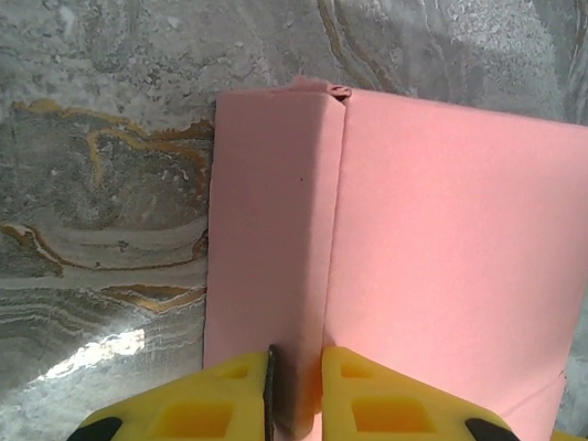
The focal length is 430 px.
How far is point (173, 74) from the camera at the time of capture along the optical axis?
0.098m

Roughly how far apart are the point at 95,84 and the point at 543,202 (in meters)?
0.130

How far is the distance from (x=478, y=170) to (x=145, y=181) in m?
0.082

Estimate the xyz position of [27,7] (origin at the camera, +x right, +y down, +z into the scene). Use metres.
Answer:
(-0.050, -0.040, 0.078)

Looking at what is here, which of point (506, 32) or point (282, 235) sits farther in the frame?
point (506, 32)

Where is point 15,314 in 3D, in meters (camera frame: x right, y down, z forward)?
(-0.058, 0.020, 0.089)

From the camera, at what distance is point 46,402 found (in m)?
0.097

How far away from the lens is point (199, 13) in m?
0.098

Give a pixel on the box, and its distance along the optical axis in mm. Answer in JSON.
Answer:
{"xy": [445, 234], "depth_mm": 106}

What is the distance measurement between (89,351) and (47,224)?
32 mm

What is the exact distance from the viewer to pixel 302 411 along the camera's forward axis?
8.7 cm

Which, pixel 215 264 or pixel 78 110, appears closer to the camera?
pixel 78 110

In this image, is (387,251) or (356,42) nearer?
(387,251)

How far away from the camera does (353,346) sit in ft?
0.309

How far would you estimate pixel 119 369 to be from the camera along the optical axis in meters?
0.106

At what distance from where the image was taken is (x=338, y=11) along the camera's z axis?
123 mm

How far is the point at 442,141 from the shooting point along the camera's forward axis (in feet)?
0.326

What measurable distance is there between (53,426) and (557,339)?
0.172 meters
